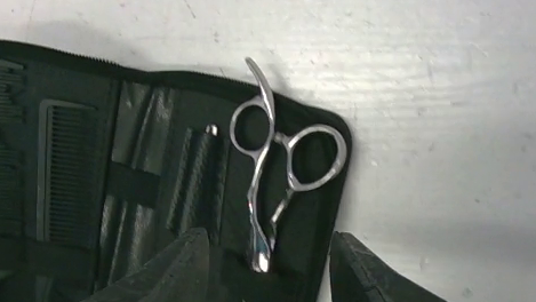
the case located at (90, 164) distance (gripper tips): 5.9 in
the silver scissors located at (262, 238) forward offset from the gripper tips along the approach axis: 1.8 in
